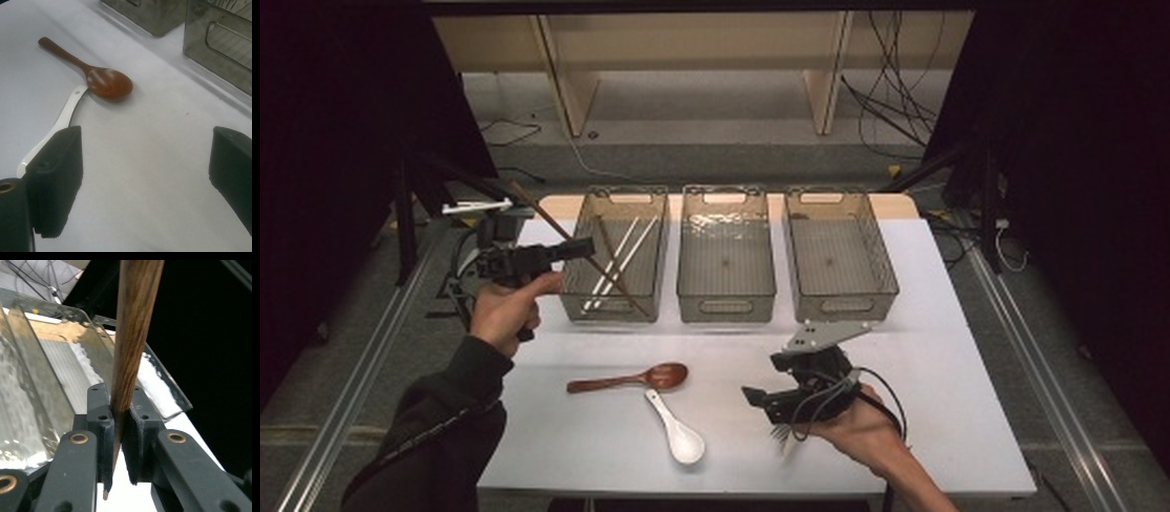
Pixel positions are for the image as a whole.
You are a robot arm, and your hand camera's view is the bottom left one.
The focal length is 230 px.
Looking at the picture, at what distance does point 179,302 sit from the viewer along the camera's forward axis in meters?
1.276

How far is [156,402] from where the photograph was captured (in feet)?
1.917

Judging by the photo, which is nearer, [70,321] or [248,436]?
[70,321]

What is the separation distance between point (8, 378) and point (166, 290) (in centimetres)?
121.1

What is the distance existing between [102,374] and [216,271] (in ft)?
3.365

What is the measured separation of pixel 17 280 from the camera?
1.575 meters

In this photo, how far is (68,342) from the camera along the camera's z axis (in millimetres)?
483

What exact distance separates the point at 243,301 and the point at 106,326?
850 millimetres

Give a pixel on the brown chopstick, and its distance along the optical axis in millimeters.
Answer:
(132, 339), 66 millimeters

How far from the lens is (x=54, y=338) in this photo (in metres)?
0.455

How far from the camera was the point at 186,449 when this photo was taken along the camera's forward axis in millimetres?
68

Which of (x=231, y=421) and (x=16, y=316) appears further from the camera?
(x=231, y=421)

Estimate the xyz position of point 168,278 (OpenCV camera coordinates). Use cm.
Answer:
(22.9, -59.4, 129.6)

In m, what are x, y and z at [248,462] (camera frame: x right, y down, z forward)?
(0.577, 0.365, 1.174)

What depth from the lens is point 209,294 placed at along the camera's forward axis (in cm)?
119.4

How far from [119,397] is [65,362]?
377mm

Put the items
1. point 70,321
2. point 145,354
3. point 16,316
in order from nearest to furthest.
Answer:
point 16,316, point 70,321, point 145,354

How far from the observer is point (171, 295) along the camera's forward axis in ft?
4.246
